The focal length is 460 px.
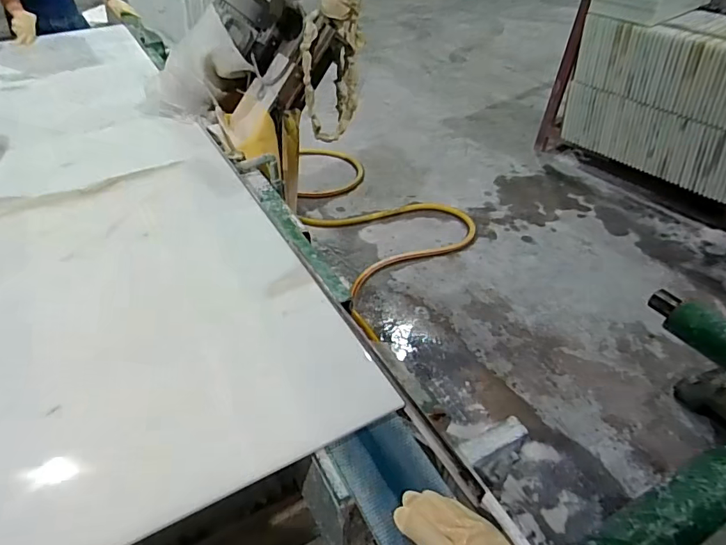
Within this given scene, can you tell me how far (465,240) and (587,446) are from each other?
1.002m

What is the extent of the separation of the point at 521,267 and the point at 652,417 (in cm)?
75.6

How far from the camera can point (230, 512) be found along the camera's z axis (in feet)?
3.165

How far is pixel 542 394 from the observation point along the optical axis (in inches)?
63.78

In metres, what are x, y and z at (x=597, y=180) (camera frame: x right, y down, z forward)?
(1.273, -0.503, 2.650)

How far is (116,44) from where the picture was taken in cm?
188.0

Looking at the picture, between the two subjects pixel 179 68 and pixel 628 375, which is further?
pixel 628 375

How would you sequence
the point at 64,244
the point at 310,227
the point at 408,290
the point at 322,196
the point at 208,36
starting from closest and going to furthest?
the point at 64,244, the point at 208,36, the point at 408,290, the point at 310,227, the point at 322,196

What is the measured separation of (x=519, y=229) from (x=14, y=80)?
216.2 cm

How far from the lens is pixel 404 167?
2.629m

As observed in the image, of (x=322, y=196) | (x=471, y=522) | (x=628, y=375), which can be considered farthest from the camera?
(x=322, y=196)

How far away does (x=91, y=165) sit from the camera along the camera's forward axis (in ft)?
3.908

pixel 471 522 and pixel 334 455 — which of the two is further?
pixel 334 455

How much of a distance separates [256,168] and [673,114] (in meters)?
1.959

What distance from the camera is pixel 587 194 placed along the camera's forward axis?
8.189ft

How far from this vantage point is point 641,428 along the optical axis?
5.040ft

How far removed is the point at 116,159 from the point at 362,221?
122.5 centimetres

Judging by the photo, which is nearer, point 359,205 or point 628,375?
point 628,375

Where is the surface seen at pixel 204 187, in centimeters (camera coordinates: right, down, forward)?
(-38.6, -20.4, 109.6)

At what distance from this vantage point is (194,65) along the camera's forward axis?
1.341m

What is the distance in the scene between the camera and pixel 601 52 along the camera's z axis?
227.1 cm

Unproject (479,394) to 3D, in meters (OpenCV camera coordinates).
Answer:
(0.390, 0.417, 1.617)

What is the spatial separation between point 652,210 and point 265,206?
2.228 m
